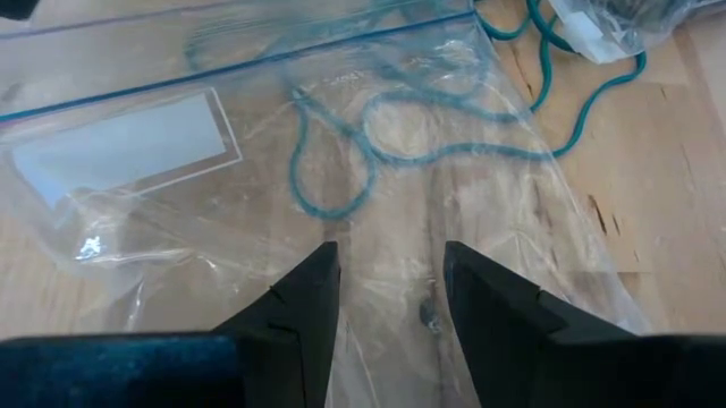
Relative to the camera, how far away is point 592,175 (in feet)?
0.451

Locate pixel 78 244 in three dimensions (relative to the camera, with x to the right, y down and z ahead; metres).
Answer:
(-0.084, 0.012, 0.108)

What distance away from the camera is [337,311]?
0.094 m

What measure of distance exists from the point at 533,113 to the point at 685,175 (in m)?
0.063

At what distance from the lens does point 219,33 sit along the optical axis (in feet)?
0.465

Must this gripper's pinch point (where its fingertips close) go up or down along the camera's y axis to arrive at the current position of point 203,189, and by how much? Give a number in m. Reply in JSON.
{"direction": "up", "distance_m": 0.023}

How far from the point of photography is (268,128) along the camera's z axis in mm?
129

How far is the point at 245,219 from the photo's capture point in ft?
0.383

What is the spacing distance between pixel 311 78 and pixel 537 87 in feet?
0.298

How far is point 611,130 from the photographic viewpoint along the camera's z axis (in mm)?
146

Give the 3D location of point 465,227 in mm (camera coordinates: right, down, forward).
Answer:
(35, 8, 124)

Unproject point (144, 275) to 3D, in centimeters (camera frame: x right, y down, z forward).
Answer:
(-6.4, 2.1, 10.7)

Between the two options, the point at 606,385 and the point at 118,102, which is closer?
the point at 606,385

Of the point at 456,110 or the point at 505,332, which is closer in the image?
the point at 505,332

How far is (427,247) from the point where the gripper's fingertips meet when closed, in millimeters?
16

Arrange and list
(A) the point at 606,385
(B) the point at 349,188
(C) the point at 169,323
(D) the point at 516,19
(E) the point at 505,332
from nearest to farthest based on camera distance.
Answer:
(A) the point at 606,385 → (E) the point at 505,332 → (C) the point at 169,323 → (B) the point at 349,188 → (D) the point at 516,19

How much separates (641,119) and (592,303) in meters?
0.083

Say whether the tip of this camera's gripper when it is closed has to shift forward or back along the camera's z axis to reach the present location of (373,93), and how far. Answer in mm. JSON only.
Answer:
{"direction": "forward", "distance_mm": 30}

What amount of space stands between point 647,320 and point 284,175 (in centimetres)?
12.9

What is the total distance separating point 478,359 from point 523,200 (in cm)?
6.7

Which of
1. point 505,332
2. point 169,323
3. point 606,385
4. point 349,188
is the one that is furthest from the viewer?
point 349,188

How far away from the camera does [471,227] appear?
12.4 cm

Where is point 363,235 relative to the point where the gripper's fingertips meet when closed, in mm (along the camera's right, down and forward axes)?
(-10, -8, 10)

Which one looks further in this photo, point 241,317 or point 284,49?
point 284,49

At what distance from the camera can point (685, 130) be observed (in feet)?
0.492

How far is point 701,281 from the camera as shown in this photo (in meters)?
0.127

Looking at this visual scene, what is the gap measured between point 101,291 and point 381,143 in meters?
0.098
